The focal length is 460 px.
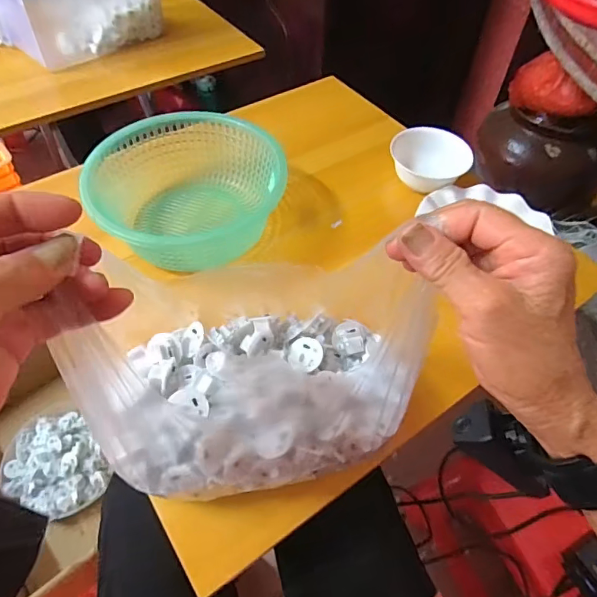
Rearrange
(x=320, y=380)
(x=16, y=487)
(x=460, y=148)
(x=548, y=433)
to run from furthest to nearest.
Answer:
(x=16, y=487) > (x=460, y=148) > (x=320, y=380) > (x=548, y=433)

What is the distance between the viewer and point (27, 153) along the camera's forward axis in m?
1.494

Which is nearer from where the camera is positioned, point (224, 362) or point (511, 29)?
point (224, 362)

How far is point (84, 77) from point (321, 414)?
0.877 meters

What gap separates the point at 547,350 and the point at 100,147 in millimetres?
557

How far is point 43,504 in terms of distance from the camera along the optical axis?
0.831m

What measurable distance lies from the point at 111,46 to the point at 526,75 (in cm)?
93.4

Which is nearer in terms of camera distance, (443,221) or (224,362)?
(443,221)

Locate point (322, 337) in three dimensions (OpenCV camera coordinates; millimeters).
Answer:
(23, 37, 435)

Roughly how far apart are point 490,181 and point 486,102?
0.226 meters

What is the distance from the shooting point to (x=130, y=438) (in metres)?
0.367

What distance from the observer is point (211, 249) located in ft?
1.907

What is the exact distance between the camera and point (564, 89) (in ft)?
3.297

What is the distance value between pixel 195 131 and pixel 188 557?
519 millimetres

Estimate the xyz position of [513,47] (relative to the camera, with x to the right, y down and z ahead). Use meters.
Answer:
(0.543, -0.634, 1.157)

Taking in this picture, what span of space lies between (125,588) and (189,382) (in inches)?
7.88

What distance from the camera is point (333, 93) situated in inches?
32.01

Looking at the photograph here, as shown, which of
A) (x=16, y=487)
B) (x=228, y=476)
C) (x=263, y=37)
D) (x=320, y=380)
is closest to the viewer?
(x=228, y=476)

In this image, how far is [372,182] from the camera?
0.695 m

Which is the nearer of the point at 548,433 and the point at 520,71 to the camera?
the point at 548,433

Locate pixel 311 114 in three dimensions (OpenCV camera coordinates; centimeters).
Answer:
(2.3, -31.5, 78.5)

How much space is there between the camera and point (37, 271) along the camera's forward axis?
0.655 feet

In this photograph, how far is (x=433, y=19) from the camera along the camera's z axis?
3.825 ft
